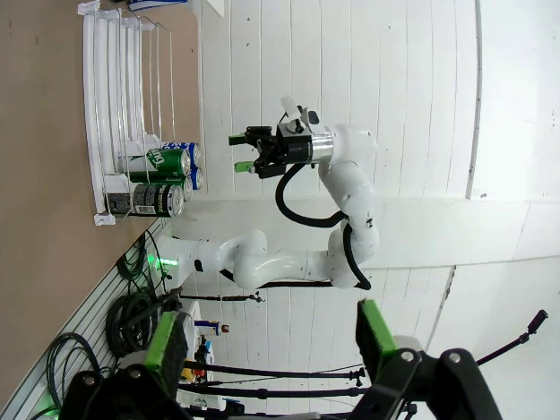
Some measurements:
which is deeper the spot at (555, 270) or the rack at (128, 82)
My answer is the spot at (555, 270).
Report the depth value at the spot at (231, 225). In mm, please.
Somewhere near 2285 millimeters.
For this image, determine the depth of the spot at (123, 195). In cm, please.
The camera is 51.8 centimeters from the spot at (123, 195).
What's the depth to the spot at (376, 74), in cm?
Roughly 197.0 centimeters.
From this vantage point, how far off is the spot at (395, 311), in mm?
About 2604 millimeters from the camera.
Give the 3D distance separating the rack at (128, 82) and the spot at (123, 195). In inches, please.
~9.5 inches
